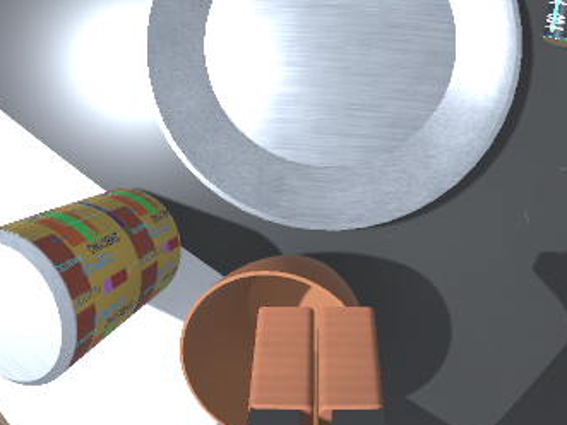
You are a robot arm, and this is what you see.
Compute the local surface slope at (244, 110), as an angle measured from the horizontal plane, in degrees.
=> 0
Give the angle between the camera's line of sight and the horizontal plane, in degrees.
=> 75
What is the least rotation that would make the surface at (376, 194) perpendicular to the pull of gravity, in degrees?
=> 27
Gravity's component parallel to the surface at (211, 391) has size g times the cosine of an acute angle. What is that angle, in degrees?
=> 4
